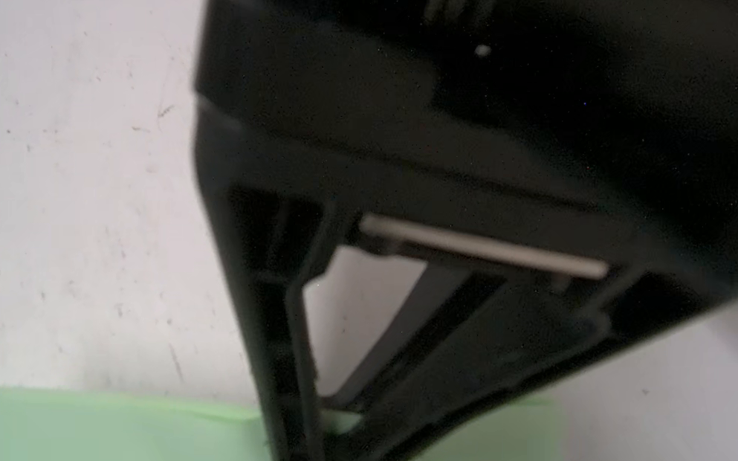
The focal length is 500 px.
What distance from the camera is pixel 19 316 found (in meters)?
0.101

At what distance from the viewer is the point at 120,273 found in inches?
4.37

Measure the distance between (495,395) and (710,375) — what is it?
8.4cm

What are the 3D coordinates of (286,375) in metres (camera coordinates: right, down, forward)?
(-0.012, 0.020, 0.072)

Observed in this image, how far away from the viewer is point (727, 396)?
5.14 inches

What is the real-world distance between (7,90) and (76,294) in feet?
0.226

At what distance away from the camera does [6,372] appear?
9.4cm

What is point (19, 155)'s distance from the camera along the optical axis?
0.121m

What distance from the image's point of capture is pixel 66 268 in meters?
0.109

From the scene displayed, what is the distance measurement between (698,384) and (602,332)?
0.283 ft

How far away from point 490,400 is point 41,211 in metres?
0.110

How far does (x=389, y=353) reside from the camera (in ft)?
0.290

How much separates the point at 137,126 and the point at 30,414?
77 millimetres

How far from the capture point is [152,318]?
0.353 feet

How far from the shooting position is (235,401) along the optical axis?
0.099 meters

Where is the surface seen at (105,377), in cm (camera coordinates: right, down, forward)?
(-5.6, 2.9, 9.9)

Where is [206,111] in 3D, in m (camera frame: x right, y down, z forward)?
(-0.014, -0.010, 0.042)
